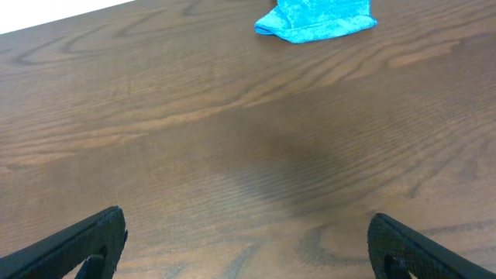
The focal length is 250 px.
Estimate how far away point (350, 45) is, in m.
0.40
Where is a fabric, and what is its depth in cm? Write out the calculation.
Position in the image: (302, 20)
Endpoints: (256, 21), (376, 21)
Apparent size = 376 - 256 = 120 px
Physical size: about 19.1 cm
Distance = focal length * physical size / apparent size = 250 * 19.1 / 120 = 39.8 cm
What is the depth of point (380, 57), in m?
0.38
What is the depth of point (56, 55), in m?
0.47
